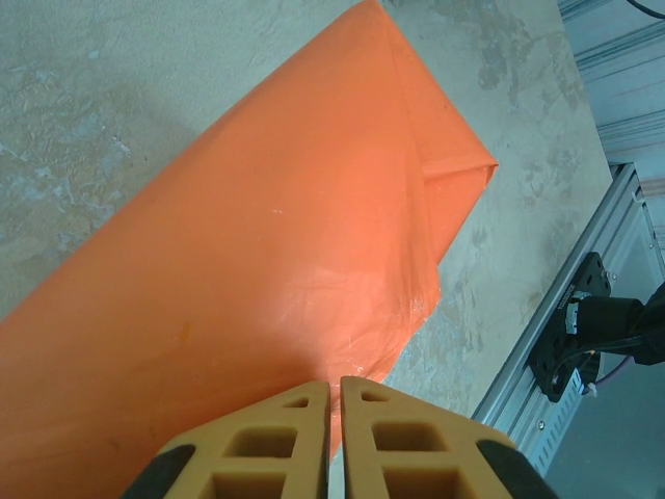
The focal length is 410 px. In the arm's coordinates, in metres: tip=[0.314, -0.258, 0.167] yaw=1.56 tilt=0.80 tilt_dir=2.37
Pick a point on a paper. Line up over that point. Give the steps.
Paper: pixel (260, 261)
Spot straight below the gripper: (168, 329)
Offset right in the image ~ -0.019 m, after correcting for the viewing angle (in raw pixels, the point is right of the landing spot)
Offset up in the image ~ 0.031 m
Image right, in the arm's axes = (cos(yaw), sin(yaw)) = (cos(1.56), sin(1.56)) = (0.011, 1.000)
Image up, in the arm's axes = (-sin(yaw), cos(yaw)) = (-1.000, 0.011)
Move = offset right * image right + offset up * image up = -0.019 * (0.011, 1.000) + 0.031 * (-1.000, 0.011) = (-0.031, -0.019) m
Target = tip + move = (0.314, -0.258) + (-0.031, -0.019) = (0.283, -0.277) m
Length of the move = sqrt((-0.031)**2 + (-0.019)**2) = 0.036 m
Lined up already (within 0.02 m)? 0.036 >= 0.02, so no
